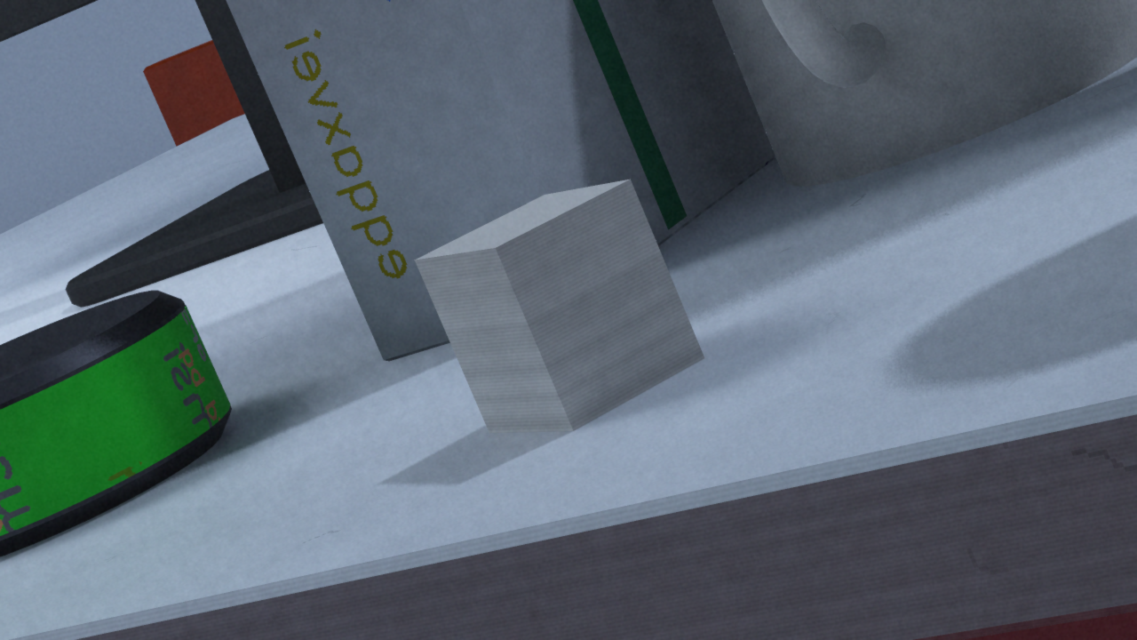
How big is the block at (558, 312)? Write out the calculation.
True span ~ 4.3 cm
Edge pixels: (456, 357), (666, 266)
Apparent span = sqrt((666 - 456)**2 + (357 - 266)**2) = 229 px
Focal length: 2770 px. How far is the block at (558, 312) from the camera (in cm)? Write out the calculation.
Depth = focal length * true span / apparent span = 2770 * 4.3 / 229 = 52.0 cm
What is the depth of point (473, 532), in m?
0.442
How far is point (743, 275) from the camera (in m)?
0.559
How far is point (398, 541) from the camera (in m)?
0.457
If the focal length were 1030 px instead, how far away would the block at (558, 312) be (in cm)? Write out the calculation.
Depth = focal length * true span / apparent span = 1030 * 4.3 / 229 = 19.3 cm
